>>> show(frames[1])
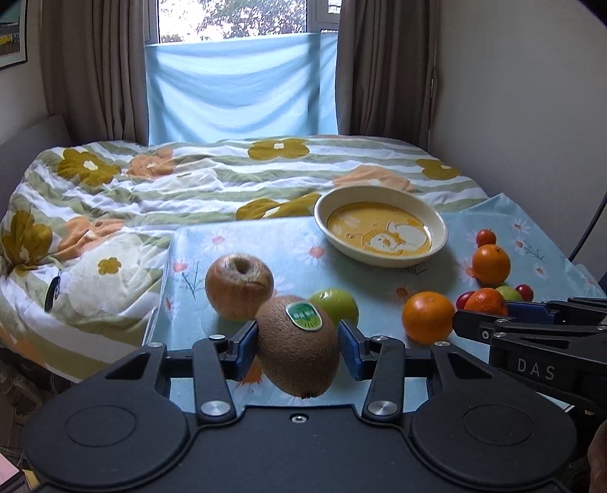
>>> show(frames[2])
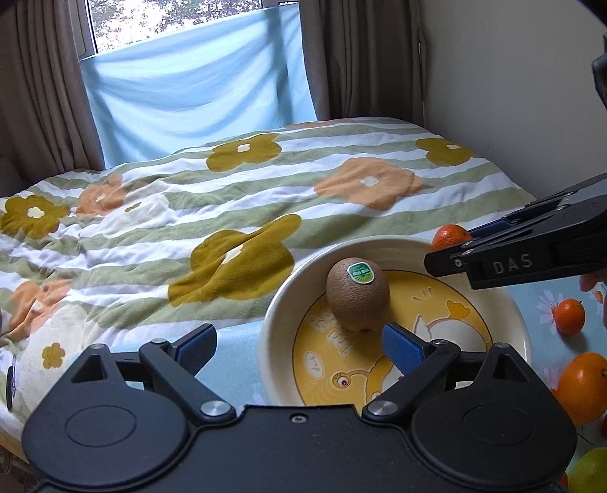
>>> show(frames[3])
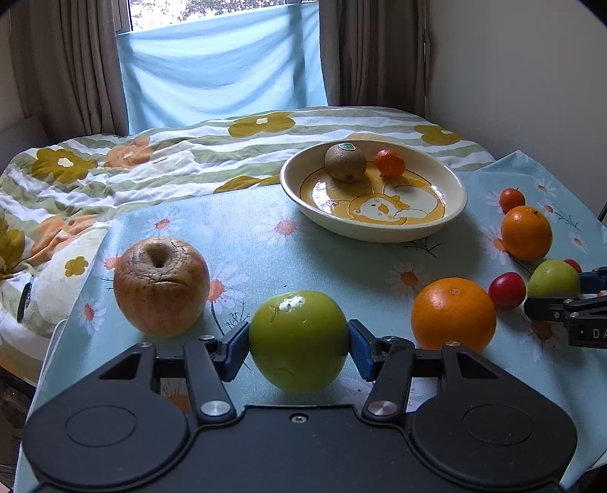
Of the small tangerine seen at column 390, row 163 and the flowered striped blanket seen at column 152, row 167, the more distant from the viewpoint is the flowered striped blanket.
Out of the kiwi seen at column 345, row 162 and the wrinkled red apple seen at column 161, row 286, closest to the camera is the wrinkled red apple.
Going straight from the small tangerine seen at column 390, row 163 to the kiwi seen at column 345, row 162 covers six centimetres.
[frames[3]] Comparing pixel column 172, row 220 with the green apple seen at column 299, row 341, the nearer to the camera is the green apple seen at column 299, row 341.
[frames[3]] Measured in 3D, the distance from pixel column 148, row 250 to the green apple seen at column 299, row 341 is thirteen centimetres.
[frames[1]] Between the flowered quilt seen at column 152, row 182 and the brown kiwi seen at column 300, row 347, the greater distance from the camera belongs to the flowered quilt.
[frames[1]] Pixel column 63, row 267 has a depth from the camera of sixty-three centimetres.
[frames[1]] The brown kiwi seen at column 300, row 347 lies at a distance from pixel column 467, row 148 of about one hundred forty-five centimetres.
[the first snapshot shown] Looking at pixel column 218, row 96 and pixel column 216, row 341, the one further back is pixel column 218, row 96.
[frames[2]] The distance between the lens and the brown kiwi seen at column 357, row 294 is twenty centimetres.
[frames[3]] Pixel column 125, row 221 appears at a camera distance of thirty-one centimetres.
